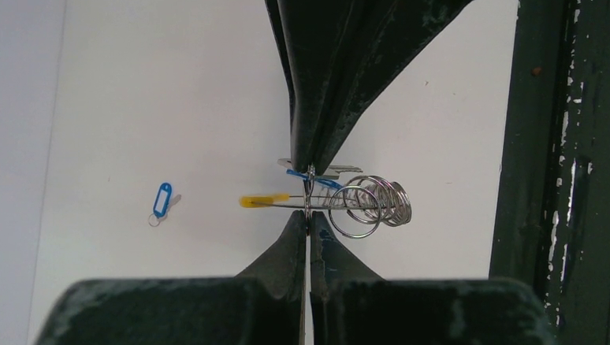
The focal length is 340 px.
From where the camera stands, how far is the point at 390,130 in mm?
329

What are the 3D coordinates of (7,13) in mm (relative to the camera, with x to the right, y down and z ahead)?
(-466, -249, 546)

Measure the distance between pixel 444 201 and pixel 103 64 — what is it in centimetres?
54.7

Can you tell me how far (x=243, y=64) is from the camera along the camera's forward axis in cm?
41.9

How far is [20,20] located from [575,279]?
80.5cm

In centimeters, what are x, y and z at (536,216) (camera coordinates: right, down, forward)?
(19.2, 3.6, 27.4)

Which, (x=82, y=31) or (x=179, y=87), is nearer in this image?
(x=179, y=87)

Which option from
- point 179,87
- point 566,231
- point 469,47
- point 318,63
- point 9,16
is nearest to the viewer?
point 318,63

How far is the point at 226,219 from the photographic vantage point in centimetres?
41.5

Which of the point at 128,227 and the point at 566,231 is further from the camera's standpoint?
the point at 128,227

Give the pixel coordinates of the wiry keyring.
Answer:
(395, 201)

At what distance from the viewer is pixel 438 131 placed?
0.308 m

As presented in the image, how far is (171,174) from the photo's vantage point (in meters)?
0.464

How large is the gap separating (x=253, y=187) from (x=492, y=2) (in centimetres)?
29.9

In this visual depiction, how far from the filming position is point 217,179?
1.398 feet

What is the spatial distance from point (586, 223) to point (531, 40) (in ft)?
0.514

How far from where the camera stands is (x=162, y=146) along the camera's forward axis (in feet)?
1.559

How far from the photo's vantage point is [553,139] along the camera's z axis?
0.887 ft
